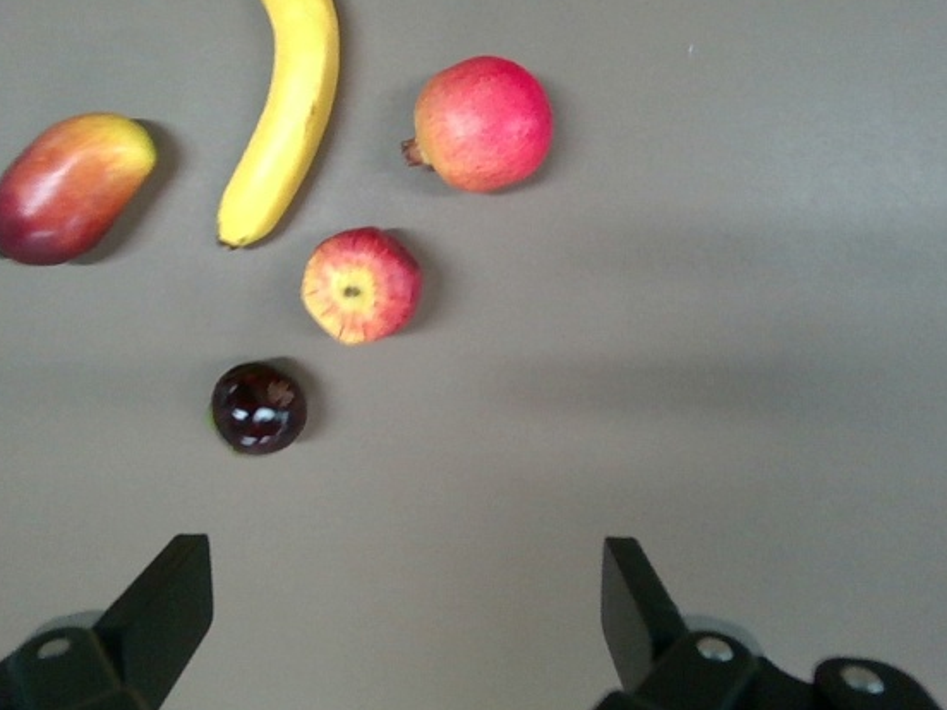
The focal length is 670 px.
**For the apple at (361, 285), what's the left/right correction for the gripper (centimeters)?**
From here, 4.0 centimeters to the left.

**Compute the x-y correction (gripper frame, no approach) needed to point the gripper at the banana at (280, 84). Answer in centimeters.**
The gripper should go 8.9 centimeters to the left and 18.1 centimeters up.

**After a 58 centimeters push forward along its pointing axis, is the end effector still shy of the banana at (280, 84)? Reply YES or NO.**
NO

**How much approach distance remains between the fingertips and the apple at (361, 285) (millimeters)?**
222 millimeters from the fingertips.

